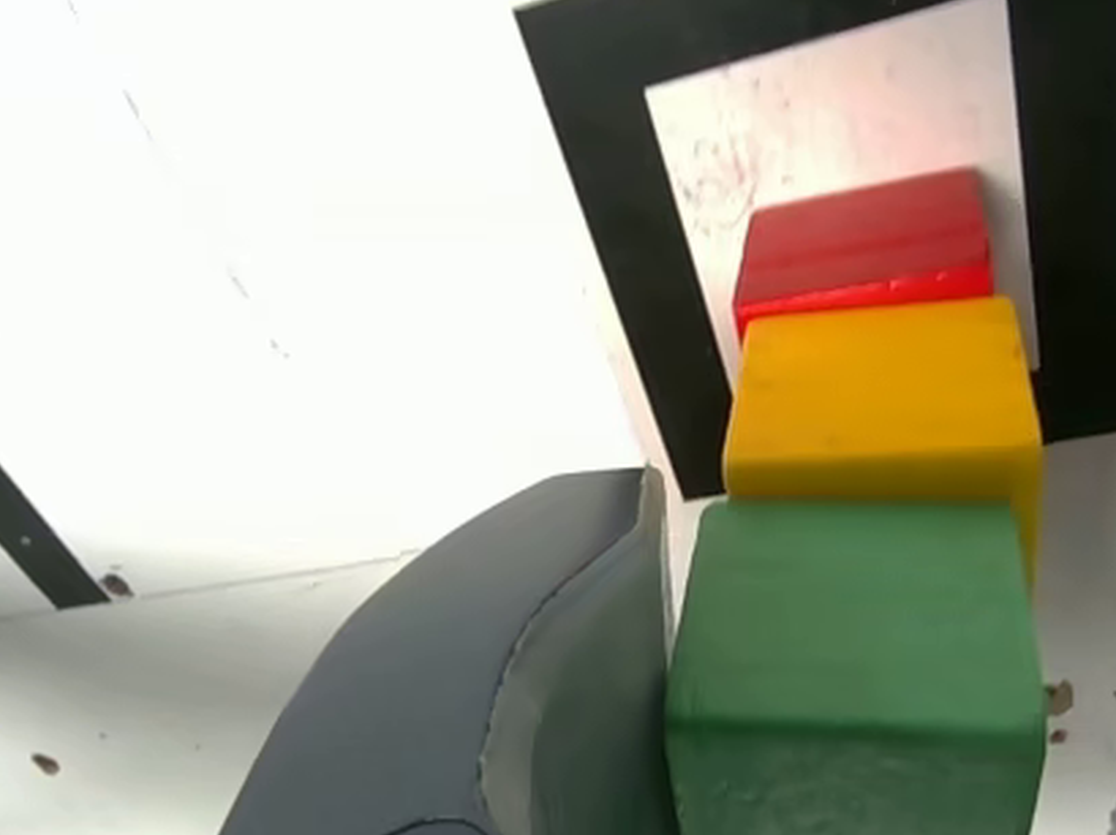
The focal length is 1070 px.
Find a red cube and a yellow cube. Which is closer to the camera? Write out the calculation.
Red cube: at (899, 243), depth ~ 16.9 cm
Yellow cube: at (907, 401), depth ~ 14.0 cm
Comparison: 14.0 < 16.9
Closer: yellow cube
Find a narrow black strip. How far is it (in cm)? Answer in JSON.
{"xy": [42, 564], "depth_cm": 29.1}
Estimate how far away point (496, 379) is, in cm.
23.0
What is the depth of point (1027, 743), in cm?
10.5
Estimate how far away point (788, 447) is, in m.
0.14
